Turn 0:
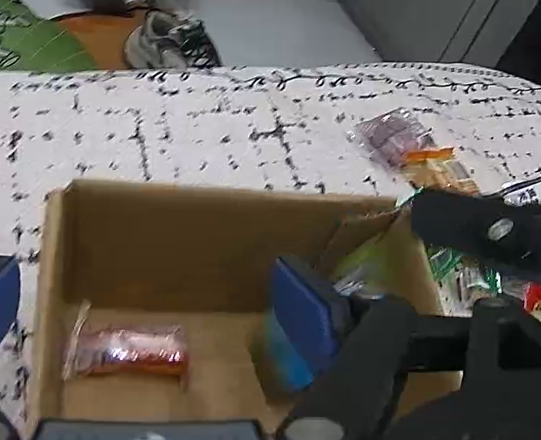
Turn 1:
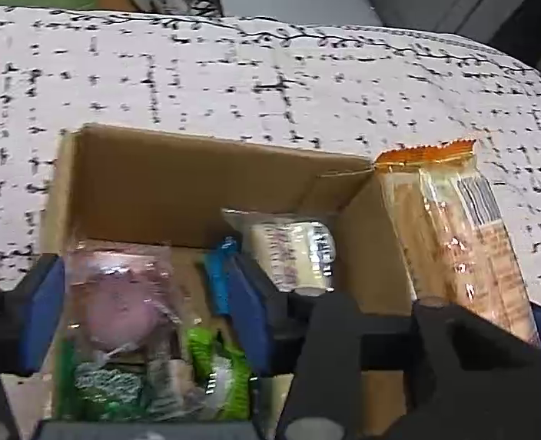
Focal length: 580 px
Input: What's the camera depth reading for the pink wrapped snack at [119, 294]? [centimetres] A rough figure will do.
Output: 26
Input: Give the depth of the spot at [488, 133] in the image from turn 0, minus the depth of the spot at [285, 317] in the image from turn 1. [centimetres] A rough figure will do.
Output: 39
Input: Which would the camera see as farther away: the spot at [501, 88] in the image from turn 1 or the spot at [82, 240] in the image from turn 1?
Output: spot at [501, 88] in the image from turn 1
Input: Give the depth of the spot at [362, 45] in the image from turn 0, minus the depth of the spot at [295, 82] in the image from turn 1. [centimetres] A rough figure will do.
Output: 106
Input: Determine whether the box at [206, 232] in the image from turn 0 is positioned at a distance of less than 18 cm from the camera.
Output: No.
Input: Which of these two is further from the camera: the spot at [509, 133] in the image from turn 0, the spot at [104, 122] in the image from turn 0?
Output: spot at [509, 133] in the image from turn 0
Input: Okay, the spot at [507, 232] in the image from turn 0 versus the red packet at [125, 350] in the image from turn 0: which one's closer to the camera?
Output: spot at [507, 232] in the image from turn 0
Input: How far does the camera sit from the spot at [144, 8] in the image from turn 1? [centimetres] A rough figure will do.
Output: 105
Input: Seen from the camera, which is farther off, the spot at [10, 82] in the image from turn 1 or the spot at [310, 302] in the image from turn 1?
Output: spot at [10, 82] in the image from turn 1
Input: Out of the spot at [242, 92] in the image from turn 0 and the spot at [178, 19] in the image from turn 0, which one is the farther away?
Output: spot at [178, 19] in the image from turn 0
